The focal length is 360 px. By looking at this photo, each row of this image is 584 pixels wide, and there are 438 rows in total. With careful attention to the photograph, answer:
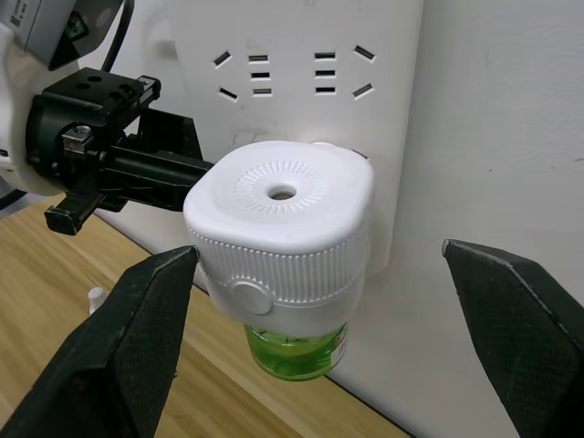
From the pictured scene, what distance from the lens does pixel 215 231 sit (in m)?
0.10

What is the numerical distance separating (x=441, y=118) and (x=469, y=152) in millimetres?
21

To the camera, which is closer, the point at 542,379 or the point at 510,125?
the point at 542,379

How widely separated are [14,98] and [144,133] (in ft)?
0.18

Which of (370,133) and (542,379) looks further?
(370,133)

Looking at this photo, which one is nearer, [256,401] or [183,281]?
[183,281]

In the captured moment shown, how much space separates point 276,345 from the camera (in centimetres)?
13.1

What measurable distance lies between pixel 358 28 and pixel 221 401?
33.4 centimetres

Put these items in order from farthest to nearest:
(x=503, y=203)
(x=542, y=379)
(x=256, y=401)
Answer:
1. (x=256, y=401)
2. (x=503, y=203)
3. (x=542, y=379)

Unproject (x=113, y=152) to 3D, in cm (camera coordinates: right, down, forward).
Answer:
(-8.0, -2.8, 15.9)

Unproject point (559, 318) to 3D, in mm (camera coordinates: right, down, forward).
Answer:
(47, 18, 62)

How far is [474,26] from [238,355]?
0.34 metres

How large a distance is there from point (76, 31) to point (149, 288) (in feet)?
0.41

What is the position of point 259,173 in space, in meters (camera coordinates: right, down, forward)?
(-0.011, -0.014, 0.119)

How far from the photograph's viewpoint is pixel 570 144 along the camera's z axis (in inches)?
5.62

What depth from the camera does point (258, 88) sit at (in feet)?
0.46

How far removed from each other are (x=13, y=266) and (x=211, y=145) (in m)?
0.47

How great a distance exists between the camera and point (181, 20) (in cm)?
13.1

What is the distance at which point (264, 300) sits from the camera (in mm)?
103

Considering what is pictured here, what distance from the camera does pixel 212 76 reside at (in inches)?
5.62

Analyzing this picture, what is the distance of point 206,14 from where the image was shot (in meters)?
0.13

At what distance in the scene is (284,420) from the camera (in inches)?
12.71

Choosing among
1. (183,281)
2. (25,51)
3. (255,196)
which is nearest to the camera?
(183,281)
